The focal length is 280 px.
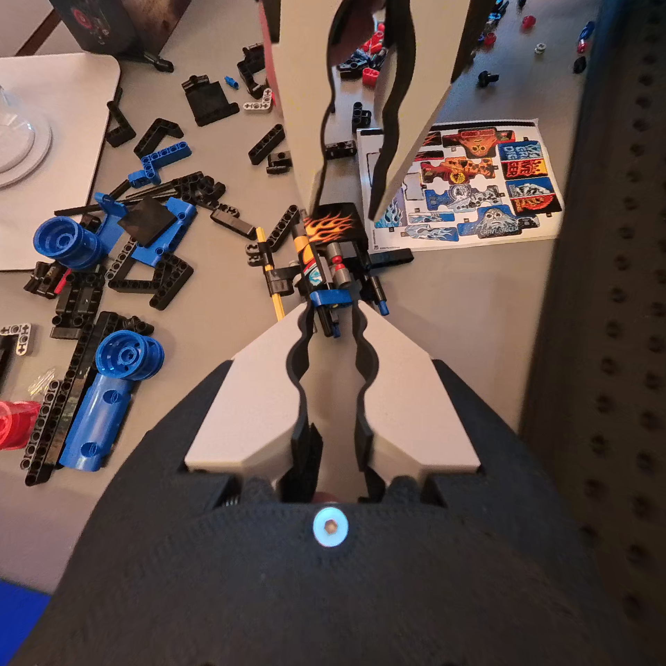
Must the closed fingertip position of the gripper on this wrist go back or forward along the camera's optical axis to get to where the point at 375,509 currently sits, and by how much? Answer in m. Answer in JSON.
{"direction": "back", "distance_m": 0.100}

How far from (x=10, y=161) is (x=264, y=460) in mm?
342

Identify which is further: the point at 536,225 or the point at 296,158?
the point at 536,225

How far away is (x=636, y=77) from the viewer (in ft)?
0.669

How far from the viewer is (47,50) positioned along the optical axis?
10.94 inches

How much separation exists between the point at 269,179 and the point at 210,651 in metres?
0.253

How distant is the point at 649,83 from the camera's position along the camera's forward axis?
20.2cm

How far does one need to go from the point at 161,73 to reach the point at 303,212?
25.3cm

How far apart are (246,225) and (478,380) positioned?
0.632 feet

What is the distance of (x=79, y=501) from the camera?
0.171m

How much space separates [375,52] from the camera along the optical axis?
0.819 feet

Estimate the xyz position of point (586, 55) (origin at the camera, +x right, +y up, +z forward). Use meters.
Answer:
(0.216, 0.236, 0.238)

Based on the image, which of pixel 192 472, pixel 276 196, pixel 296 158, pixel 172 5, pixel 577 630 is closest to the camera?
pixel 577 630

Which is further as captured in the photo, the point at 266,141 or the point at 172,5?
the point at 172,5

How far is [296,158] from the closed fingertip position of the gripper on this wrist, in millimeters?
71

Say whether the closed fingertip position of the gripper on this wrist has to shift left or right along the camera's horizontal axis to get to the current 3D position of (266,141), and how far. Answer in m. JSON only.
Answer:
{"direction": "left", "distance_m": 0.054}

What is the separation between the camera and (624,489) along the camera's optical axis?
0.140m

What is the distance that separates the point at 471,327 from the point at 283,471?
0.160 m

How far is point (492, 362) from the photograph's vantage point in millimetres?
180

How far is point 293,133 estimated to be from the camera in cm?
12.2

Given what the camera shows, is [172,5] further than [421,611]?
Yes

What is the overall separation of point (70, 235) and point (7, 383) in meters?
0.112

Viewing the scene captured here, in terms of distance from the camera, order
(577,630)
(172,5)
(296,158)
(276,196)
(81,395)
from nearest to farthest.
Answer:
(577,630)
(296,158)
(81,395)
(276,196)
(172,5)

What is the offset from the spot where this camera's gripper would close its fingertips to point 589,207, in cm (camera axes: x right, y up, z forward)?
(16.9, 6.7, 3.3)

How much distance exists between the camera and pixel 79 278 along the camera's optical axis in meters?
0.206

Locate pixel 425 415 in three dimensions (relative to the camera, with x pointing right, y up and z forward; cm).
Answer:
(2.5, -2.2, 7.4)

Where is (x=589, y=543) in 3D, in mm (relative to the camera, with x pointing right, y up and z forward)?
(124, -102, 135)
